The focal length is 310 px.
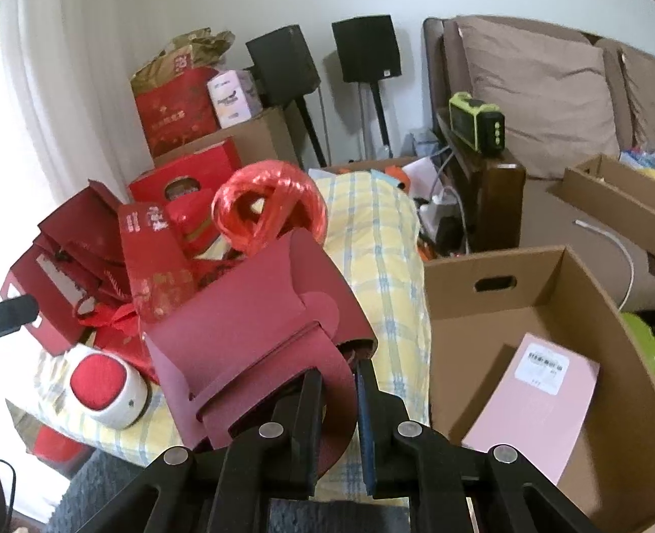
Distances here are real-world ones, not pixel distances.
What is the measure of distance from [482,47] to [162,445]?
1055mm

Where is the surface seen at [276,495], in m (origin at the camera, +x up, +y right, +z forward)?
(-0.056, -0.013, 0.061)

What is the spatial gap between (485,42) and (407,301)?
0.887 metres

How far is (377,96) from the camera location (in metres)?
0.926

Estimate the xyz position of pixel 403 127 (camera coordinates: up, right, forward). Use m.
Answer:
(0.541, 0.287, 1.100)

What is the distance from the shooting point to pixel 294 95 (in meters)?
0.822

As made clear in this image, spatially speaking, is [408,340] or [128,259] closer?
[408,340]

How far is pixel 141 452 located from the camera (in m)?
0.162

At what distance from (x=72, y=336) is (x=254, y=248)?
24.1 centimetres

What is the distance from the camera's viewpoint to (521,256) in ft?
1.220

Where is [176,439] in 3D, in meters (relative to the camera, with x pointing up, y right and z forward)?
(-0.112, -0.102, 0.166)

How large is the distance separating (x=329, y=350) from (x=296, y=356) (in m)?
0.013

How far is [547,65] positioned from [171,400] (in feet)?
3.542

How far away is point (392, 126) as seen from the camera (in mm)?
1103

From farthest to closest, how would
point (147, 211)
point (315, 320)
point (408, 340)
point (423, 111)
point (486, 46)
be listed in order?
point (423, 111)
point (486, 46)
point (147, 211)
point (408, 340)
point (315, 320)

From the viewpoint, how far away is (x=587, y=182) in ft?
1.635

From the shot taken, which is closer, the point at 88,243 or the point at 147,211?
the point at 88,243

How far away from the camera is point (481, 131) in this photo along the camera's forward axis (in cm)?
45.4

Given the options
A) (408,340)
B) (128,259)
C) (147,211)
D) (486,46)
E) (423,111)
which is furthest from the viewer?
(423,111)

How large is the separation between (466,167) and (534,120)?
427mm

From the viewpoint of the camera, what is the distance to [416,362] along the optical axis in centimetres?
19.7

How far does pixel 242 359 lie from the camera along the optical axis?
0.388ft
